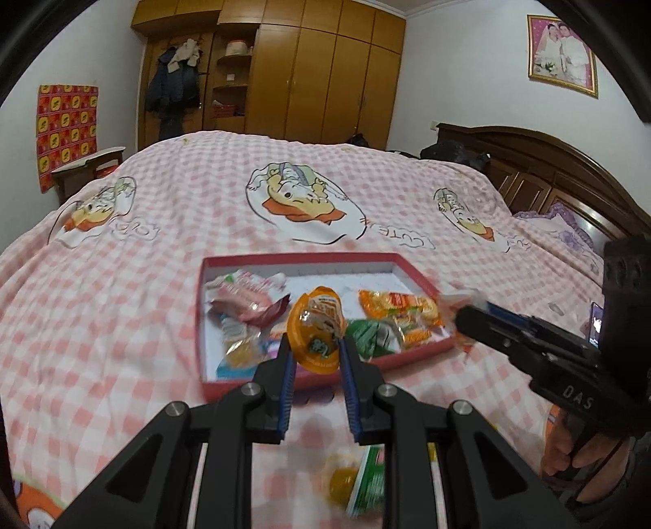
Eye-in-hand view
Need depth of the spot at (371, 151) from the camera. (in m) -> 0.785 m from the camera.
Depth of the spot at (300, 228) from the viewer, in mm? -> Somewhere near 451 mm.
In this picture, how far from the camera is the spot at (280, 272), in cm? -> It's roughly 31.9 cm from the lens.
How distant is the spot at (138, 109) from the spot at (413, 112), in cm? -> I get 323.2 cm.
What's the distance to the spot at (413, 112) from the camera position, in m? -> The spot at (413, 112) sits about 2.028 m away.
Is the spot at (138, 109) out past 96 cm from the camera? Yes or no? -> Yes.
